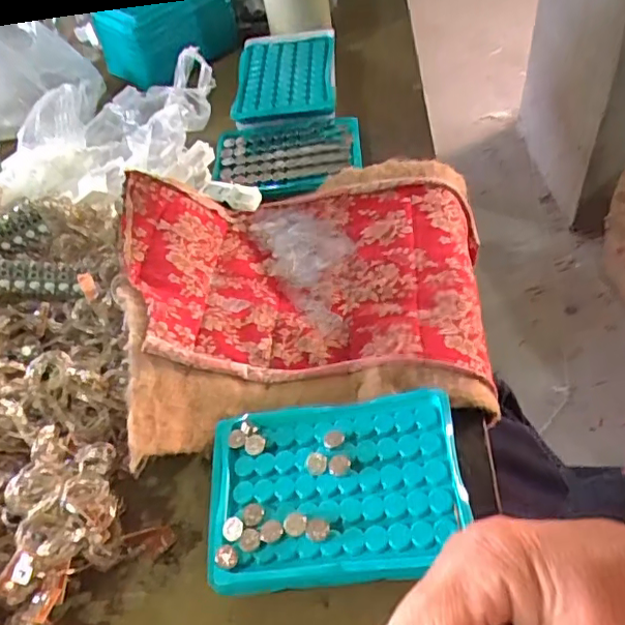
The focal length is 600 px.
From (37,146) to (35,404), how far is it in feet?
0.91

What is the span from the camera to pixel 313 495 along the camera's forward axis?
12.73 inches

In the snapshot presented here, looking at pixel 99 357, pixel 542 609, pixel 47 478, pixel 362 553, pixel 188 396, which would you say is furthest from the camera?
pixel 99 357

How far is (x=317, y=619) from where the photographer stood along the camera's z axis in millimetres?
309

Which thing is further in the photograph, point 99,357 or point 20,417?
point 99,357

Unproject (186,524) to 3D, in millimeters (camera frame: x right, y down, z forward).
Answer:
(-73, 123, 351)

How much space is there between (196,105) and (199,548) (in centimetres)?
40.0

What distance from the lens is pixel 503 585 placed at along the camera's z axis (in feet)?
0.70

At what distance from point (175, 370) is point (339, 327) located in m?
0.11

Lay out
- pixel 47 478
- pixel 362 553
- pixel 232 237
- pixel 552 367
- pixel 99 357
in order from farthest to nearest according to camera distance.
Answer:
pixel 552 367, pixel 232 237, pixel 99 357, pixel 47 478, pixel 362 553

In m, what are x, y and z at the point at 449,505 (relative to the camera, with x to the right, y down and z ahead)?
(0.070, 0.098, 0.308)

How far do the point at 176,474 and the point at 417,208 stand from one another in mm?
263

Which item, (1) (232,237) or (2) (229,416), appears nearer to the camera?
(2) (229,416)

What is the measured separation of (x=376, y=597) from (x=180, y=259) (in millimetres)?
259

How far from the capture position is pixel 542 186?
4.720 feet

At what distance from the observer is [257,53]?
63.0 centimetres

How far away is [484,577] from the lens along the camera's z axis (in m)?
0.21

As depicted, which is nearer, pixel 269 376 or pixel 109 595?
pixel 109 595

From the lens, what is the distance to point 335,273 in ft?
1.46

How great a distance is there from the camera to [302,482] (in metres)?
0.33

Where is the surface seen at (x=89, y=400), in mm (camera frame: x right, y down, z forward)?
(-137, 54, 371)

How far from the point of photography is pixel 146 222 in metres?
0.45

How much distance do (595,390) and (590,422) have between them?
68 millimetres
